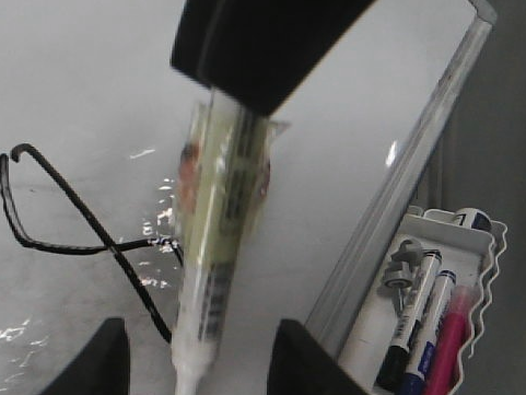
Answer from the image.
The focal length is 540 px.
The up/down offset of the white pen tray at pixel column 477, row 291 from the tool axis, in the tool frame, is 6.1 inches down.
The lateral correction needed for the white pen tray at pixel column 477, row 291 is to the right.
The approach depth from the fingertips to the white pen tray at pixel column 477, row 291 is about 11.6 inches.
